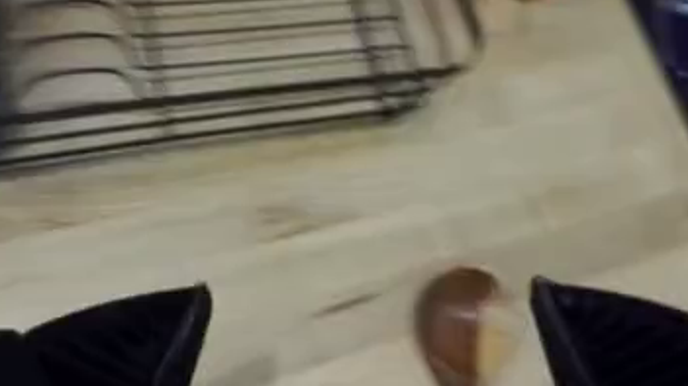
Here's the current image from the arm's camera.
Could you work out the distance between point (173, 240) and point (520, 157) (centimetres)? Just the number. 27.7
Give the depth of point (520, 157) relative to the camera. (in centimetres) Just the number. 57.2
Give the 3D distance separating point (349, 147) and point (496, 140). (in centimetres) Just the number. 12.2
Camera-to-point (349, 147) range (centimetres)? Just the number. 54.4
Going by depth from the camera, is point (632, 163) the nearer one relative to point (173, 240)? no
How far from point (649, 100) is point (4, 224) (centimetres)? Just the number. 51.9
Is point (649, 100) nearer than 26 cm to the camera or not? no
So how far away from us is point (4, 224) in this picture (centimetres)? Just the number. 47.0
